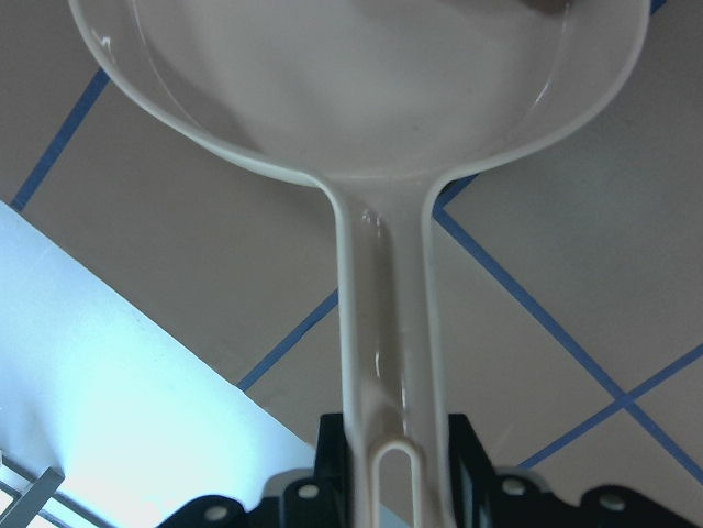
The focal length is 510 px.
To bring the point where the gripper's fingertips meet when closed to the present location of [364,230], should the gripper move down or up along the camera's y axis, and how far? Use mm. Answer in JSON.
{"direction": "up", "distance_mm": 69}

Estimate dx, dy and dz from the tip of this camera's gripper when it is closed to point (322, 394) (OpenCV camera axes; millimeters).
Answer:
(-40, 55, 285)

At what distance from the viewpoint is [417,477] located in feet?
0.45

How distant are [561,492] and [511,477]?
0.42 metres

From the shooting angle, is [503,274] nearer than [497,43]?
No

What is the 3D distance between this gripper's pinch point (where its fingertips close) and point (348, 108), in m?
0.15

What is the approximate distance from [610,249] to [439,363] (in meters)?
0.29

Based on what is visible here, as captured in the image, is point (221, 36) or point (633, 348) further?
point (633, 348)

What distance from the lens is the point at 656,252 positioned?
37.7 cm

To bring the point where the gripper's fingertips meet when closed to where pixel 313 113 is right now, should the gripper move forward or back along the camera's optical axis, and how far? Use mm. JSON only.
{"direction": "forward", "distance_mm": 77}

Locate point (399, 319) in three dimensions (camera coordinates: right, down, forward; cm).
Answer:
(1.3, 1.6, 15.0)

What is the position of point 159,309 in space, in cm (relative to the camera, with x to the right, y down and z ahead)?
(-16.3, 3.6, 42.6)

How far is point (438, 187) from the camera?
0.529ft

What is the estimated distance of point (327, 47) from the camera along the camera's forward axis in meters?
0.24

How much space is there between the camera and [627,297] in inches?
15.45

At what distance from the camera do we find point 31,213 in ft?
1.31

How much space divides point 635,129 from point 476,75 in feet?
0.56

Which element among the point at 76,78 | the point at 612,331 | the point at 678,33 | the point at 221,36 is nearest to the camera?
the point at 221,36

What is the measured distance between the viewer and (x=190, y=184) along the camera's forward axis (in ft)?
1.25

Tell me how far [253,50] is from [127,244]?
0.23 meters

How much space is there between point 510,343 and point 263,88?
0.29m

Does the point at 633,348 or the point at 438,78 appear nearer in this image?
the point at 438,78

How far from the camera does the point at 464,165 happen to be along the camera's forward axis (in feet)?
0.56

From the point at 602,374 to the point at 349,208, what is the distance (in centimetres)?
34.8

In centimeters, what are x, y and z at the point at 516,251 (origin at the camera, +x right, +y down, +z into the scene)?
(12.2, -1.1, 38.4)

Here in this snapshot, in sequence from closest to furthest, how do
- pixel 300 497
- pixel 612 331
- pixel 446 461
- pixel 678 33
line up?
pixel 300 497, pixel 446 461, pixel 678 33, pixel 612 331

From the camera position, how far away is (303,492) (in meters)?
0.11
